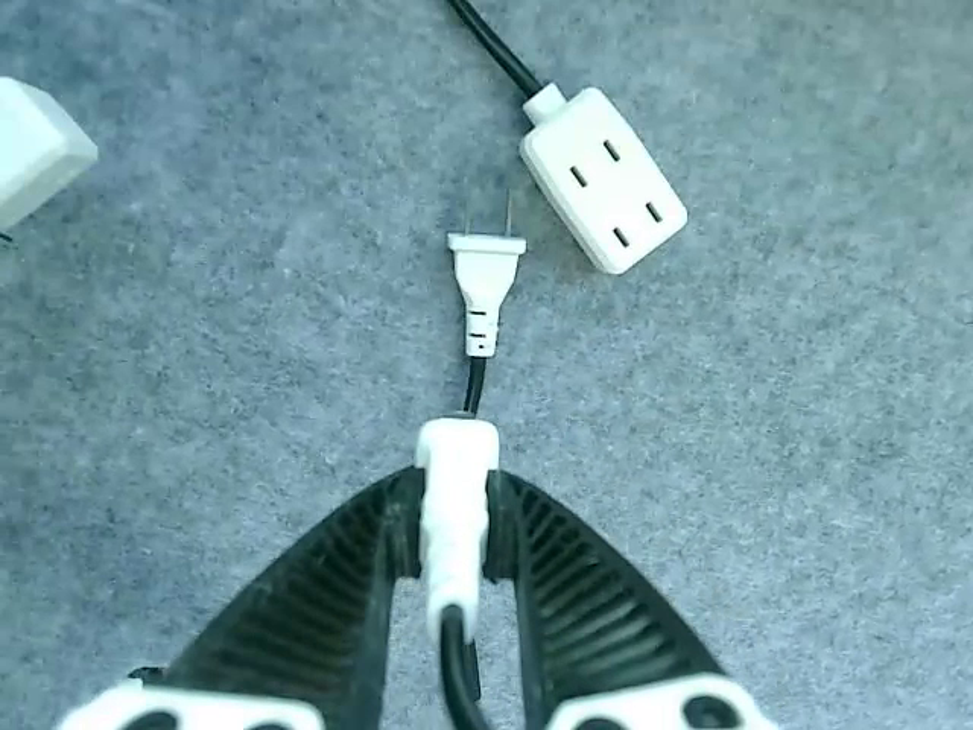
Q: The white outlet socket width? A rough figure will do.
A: 3 cm
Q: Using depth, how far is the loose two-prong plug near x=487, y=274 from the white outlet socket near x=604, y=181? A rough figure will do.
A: 4 cm
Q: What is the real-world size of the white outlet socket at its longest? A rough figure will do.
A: 6 cm
